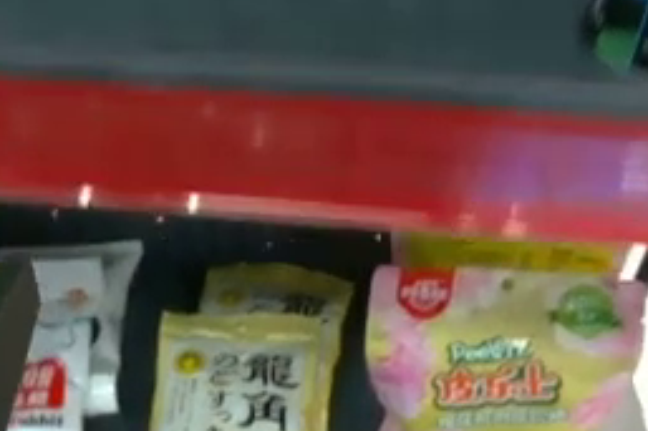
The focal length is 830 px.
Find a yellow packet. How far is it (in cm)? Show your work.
Location: (235, 361)
Edge pixels: (153, 419), (309, 429)
Apparent span = sqrt((309 - 153)^2 + (429 - 419)^2) = 156 px
Actual span: about 12.3 cm
Distance = focal length * actual span / apparent span = 830 * 12.3 / 156 = 65.4 cm
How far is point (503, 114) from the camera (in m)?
0.26
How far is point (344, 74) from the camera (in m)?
0.26
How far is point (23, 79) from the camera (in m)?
0.27
